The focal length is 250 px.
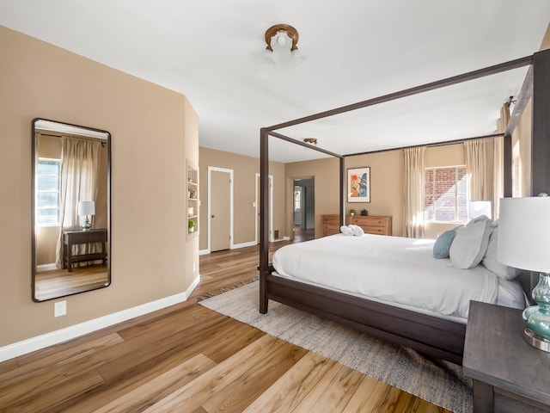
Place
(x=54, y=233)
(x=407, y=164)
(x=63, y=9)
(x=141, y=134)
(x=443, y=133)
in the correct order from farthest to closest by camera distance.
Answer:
(x=407, y=164), (x=443, y=133), (x=141, y=134), (x=54, y=233), (x=63, y=9)

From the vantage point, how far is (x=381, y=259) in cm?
219

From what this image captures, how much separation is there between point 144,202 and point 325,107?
2614 millimetres

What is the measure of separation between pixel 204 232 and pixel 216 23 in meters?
4.60

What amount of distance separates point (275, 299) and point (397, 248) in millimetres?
1457

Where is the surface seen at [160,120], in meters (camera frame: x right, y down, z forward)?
(-1.33, -1.00, 2.87)

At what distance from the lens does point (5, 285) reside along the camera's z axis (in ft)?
6.28

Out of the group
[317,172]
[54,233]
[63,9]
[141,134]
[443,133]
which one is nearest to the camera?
[63,9]

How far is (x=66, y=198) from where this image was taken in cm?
224

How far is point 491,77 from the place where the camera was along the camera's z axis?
2.56m

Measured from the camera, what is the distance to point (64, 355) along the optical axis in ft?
6.57

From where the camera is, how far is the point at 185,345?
84.5 inches

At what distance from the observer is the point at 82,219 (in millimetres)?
2336

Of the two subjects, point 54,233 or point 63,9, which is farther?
point 54,233

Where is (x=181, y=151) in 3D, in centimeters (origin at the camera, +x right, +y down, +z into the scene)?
(-117, -68, 309)

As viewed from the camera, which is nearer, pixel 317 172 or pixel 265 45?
pixel 265 45

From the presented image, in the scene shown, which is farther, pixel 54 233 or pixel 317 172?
pixel 317 172

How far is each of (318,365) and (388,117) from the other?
11.3ft

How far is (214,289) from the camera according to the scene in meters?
3.47

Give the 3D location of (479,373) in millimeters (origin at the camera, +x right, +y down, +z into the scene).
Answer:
(699, 570, 843)

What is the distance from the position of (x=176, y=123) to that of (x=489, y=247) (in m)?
3.32

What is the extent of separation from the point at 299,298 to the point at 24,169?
8.55 feet

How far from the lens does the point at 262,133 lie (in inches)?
106
